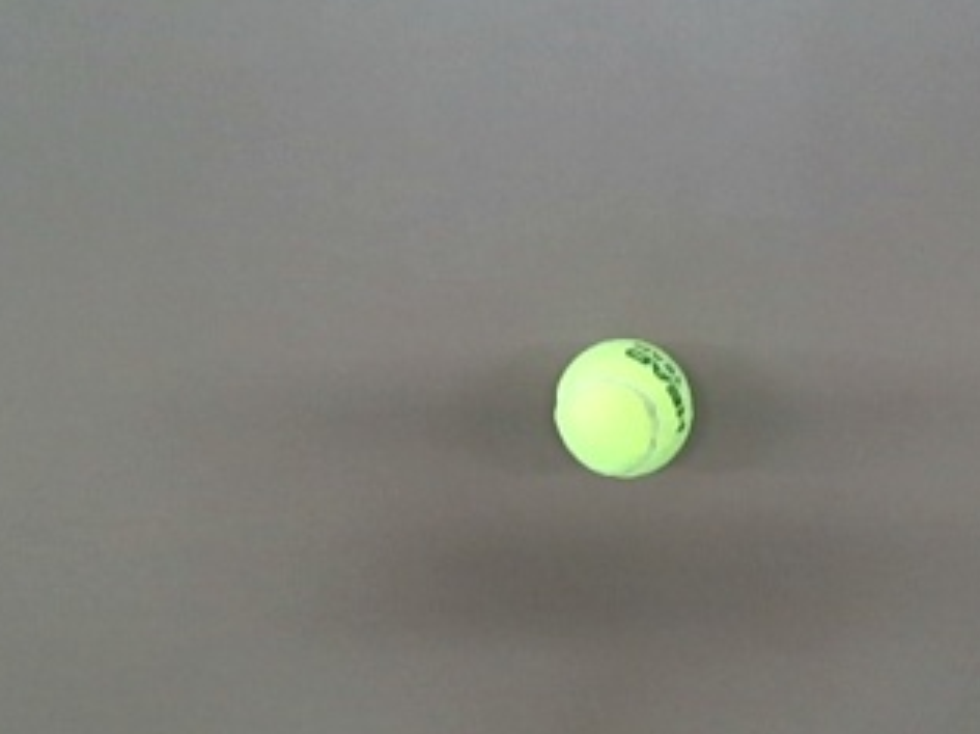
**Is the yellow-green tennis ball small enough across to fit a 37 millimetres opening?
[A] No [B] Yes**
A

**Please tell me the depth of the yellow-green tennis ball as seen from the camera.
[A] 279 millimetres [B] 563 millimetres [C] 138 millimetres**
B

